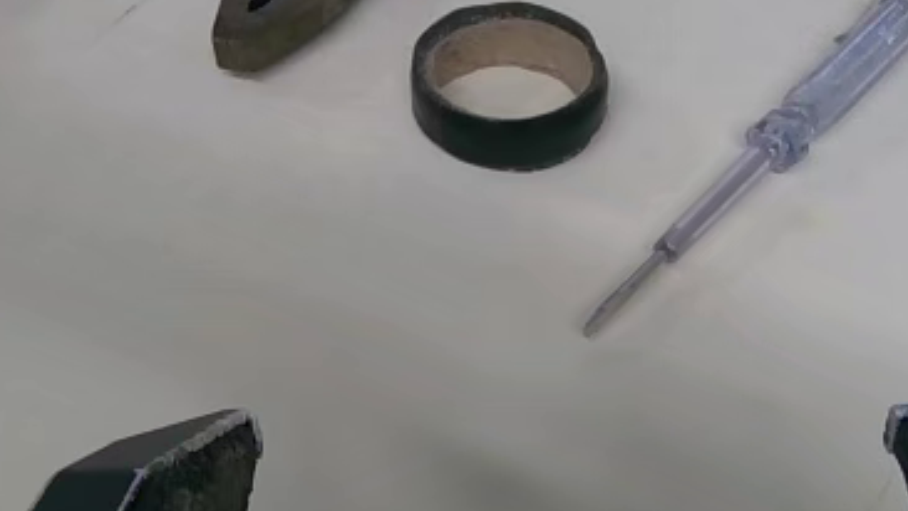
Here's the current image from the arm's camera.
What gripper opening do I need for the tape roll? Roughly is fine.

About 0.04 meters, judging by the image.

